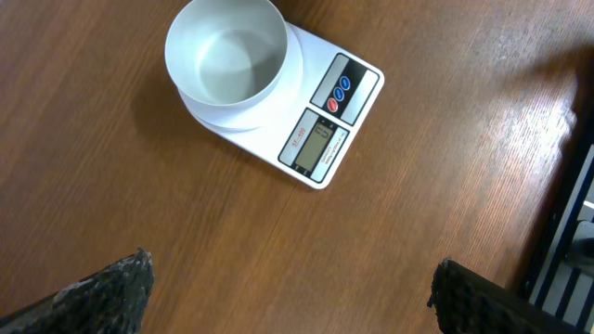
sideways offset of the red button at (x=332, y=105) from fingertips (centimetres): right: 3.9
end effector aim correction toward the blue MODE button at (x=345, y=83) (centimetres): right: 5.4, up: 0.9
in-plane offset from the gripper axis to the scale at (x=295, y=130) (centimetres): left: 0.2, down: 3.7
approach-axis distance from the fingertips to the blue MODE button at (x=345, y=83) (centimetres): 27.5
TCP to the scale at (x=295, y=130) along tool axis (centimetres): 24.5
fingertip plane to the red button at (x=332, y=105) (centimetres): 26.1
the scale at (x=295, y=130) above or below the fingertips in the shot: above
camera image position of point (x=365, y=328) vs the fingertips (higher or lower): lower
